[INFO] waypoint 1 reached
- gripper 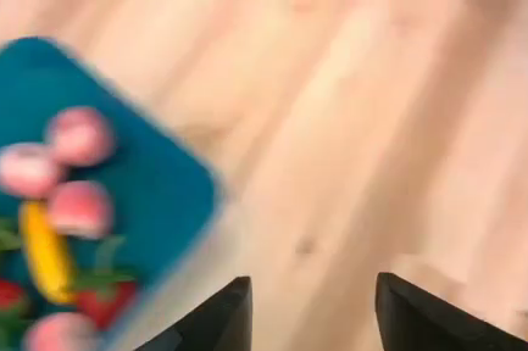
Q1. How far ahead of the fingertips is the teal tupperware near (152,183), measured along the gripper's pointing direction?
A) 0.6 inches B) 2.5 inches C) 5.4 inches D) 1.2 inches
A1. C) 5.4 inches

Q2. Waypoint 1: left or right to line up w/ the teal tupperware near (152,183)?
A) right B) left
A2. B) left

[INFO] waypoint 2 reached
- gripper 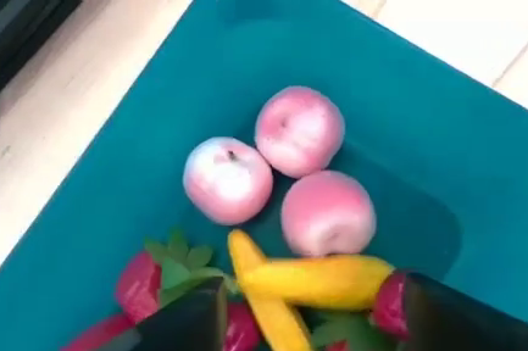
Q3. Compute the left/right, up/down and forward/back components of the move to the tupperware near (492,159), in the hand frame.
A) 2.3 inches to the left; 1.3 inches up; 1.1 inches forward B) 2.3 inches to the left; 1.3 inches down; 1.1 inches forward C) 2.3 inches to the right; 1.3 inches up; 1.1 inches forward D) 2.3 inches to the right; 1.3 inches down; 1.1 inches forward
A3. C) 2.3 inches to the right; 1.3 inches up; 1.1 inches forward

